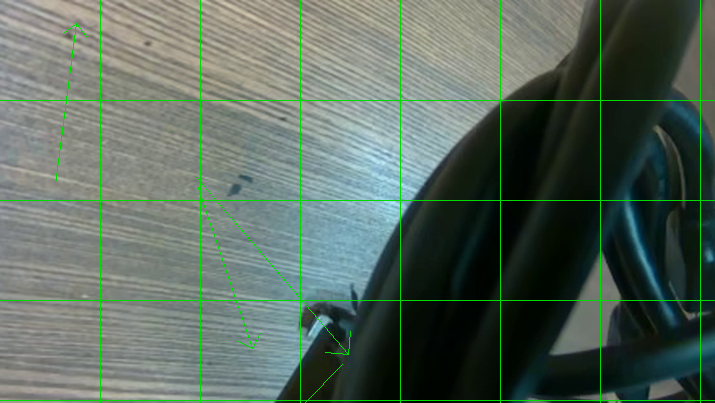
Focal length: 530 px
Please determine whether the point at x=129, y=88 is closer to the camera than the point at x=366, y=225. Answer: yes
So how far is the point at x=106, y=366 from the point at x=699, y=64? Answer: Roughly 18.5 inches.
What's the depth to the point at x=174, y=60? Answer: Looks like 8.1 inches.
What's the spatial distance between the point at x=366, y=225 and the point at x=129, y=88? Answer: 5.2 inches
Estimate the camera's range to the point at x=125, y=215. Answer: It's 8.3 inches away.
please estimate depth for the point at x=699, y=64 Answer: Around 16.4 inches.
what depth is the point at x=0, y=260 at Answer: Roughly 7.6 inches from the viewpoint.
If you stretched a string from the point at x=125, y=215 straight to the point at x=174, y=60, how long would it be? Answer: Best guess: 2.5 inches.
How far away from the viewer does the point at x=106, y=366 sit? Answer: It's about 8.9 inches away.
